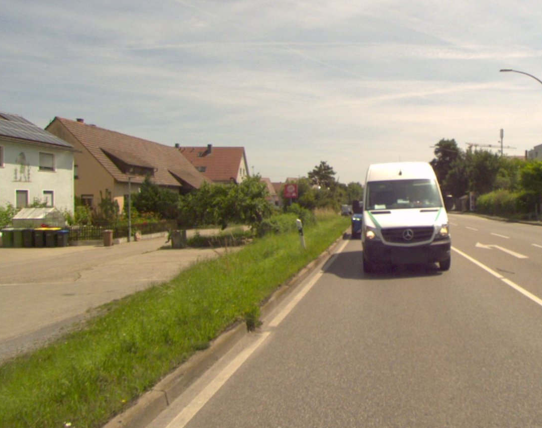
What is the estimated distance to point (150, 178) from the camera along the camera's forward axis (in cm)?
4676

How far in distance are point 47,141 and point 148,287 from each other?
28.9 metres

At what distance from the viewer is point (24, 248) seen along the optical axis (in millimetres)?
30094

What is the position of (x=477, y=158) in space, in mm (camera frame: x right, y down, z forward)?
(30748, -8174, 62366)

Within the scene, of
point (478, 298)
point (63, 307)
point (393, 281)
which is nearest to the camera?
point (478, 298)

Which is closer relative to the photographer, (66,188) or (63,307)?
(63,307)

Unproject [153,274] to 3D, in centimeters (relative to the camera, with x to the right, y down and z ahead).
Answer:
(-347, 195, 1627)

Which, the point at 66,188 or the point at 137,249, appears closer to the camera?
the point at 137,249

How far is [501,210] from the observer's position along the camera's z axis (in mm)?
39155

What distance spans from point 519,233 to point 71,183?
34.5 metres

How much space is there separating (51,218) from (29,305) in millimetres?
21973

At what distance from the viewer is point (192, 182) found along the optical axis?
199ft

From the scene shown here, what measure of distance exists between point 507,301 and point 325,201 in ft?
150

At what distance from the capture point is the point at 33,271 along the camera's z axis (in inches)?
787

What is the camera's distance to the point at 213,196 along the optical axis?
83.7 feet

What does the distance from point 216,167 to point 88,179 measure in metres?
34.6

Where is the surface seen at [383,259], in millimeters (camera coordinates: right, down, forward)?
(2378, 932, 9127)

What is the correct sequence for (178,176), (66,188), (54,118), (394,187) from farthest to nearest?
1. (178,176)
2. (54,118)
3. (66,188)
4. (394,187)

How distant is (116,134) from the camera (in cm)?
5638

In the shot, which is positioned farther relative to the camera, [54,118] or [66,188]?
[54,118]

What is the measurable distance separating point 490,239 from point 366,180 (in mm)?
9503

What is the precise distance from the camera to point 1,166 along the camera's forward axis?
115 feet

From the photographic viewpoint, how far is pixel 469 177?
236ft
